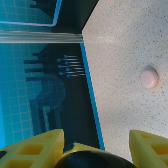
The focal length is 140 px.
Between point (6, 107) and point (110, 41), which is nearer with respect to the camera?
point (110, 41)

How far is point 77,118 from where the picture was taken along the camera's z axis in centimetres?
70.9

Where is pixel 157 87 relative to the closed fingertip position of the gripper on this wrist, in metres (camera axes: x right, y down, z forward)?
(0.171, -0.027, 0.228)

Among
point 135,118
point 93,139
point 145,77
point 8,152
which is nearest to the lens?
point 8,152

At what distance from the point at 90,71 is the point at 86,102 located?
0.564ft

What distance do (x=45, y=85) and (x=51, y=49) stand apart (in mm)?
197

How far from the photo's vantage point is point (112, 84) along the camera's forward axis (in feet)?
1.68

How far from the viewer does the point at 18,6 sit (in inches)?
21.04

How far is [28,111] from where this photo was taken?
64.6cm

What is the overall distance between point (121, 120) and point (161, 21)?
1.100 feet

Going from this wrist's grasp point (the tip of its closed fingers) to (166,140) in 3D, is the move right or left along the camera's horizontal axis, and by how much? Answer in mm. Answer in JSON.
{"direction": "right", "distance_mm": 34}

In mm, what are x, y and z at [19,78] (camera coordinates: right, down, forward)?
(-300, -24, 666)

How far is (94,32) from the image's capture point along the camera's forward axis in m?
0.60

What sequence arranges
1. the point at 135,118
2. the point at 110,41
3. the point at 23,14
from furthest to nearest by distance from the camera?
the point at 23,14
the point at 110,41
the point at 135,118

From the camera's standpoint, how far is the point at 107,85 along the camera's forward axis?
54.9cm

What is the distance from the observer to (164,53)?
0.964 feet

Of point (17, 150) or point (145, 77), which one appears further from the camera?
point (145, 77)

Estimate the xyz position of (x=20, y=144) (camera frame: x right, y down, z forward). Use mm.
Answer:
(-33, 31, 72)

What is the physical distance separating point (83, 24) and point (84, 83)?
30.3 cm

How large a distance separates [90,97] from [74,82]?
0.399 feet

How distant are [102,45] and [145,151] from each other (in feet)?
1.73

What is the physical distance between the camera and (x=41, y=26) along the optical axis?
0.67 m

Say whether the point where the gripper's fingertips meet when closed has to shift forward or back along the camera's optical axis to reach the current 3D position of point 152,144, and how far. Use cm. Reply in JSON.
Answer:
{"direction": "back", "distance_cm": 2.6}

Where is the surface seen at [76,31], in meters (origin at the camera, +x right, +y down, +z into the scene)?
(-0.042, -0.286, 0.745)

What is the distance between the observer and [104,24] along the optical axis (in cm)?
52.2

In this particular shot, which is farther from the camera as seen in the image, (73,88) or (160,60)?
(73,88)

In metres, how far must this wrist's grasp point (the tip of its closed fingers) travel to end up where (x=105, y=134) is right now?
0.56
